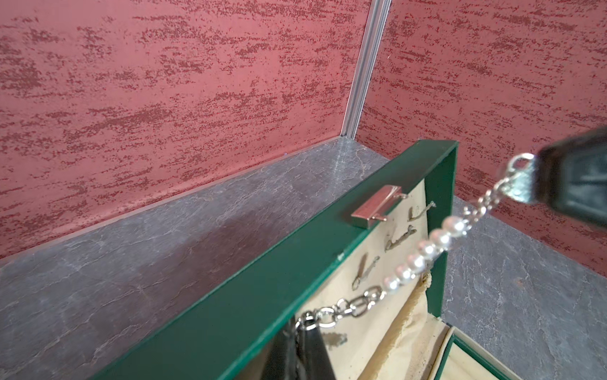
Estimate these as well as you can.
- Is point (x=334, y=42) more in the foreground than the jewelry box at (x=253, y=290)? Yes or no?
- No
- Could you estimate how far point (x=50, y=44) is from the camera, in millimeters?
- The camera is 240 mm from point (x=50, y=44).
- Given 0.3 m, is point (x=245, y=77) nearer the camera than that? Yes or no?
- No
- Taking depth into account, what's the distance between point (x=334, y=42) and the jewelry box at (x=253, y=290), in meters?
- Approximately 0.579 m.
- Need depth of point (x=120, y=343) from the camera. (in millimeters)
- Estimated at 233 mm.
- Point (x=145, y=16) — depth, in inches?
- Estimated at 11.1 in.
